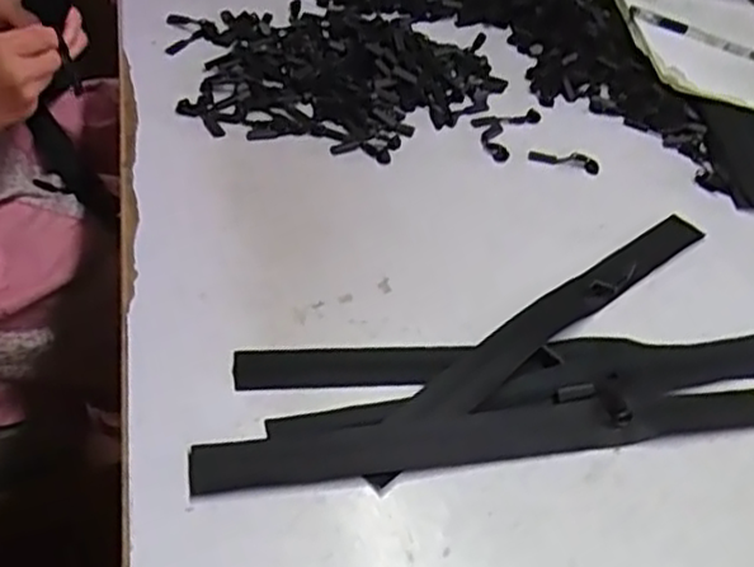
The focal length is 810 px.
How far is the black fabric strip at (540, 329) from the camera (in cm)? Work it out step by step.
Endpoints: (413, 419), (681, 220)
True size ≈ 22.2 cm
Size in pixels = √((681 - 413)² + (419 - 220)²) = 334 px
Depth = focal length · true size / size in pixels = 810 · 22.2 / 334 = 53.8 cm
